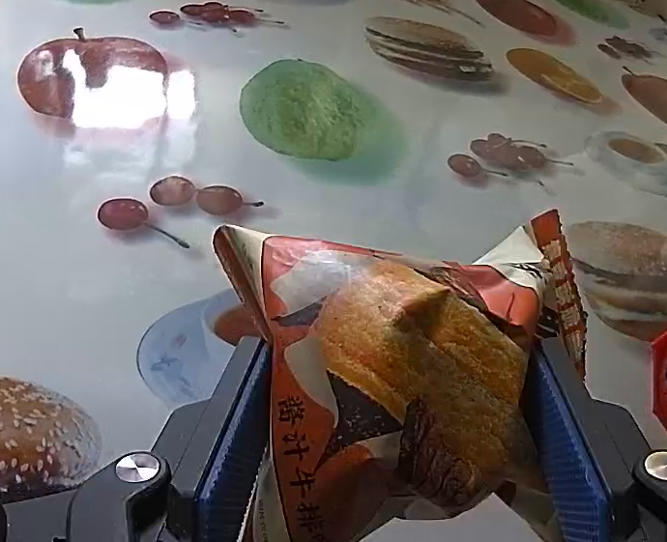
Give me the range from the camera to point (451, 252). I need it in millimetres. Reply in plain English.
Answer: Approximately 262 millimetres.
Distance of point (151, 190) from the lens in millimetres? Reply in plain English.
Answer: Looks like 245 millimetres.
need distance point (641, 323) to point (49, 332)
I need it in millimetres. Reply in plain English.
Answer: It comes to 255 millimetres.
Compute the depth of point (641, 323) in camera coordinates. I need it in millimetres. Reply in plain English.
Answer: It's 258 millimetres away.
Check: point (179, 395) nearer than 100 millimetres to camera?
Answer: No
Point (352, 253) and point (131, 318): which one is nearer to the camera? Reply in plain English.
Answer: Point (352, 253), it seems.
